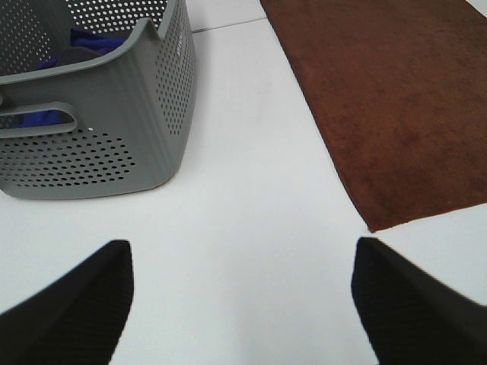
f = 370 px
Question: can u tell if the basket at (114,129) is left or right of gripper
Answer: Left

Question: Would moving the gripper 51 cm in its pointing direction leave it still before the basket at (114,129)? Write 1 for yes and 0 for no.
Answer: 0

